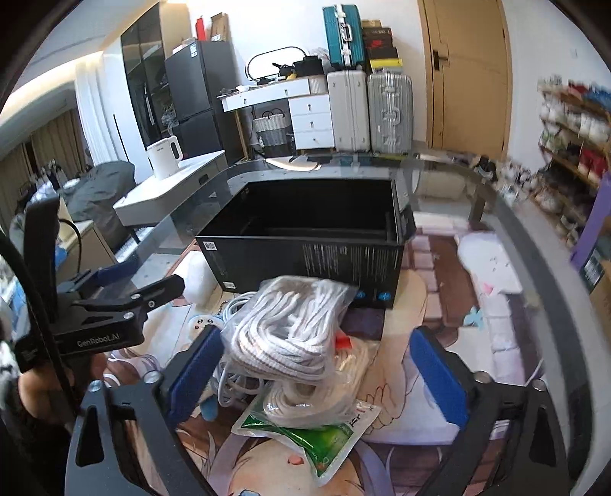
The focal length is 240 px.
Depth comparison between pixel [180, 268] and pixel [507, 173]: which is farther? Pixel [507, 173]
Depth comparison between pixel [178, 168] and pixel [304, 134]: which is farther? Pixel [304, 134]
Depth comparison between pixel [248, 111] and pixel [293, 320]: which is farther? Pixel [248, 111]
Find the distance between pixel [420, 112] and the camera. 174 centimeters
